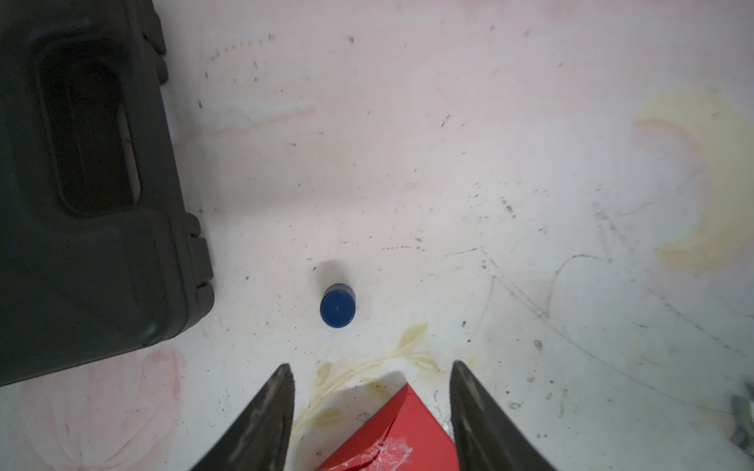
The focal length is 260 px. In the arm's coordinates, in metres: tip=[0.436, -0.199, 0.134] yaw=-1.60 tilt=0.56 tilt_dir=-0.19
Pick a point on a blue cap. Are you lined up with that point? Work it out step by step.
Blue cap: pixel (338, 305)
Where the gripper would land: (357, 310)
Gap right in the picture ≈ -0.014 m
Gap up in the picture ≈ 0.008 m
Picture right, in the arm's axes = (cos(yaw), sin(yaw)) = (cos(-1.60), sin(-1.60)) = (-0.029, -1.000)
Picture up, in the arm's axes = (-sin(yaw), cos(yaw)) = (1.000, -0.029)
Move = gap right · picture right + gap up · picture up = -0.014 · (-0.029, -1.000) + 0.008 · (1.000, -0.029) = (0.008, 0.014) m
New position = tip + move = (0.436, -0.199) + (0.008, 0.014) = (0.444, -0.185) m
Distance to move = √(0.008² + 0.014²) = 0.016 m
Lined up (within 0.02 m)? 0.016 < 0.02, so yes
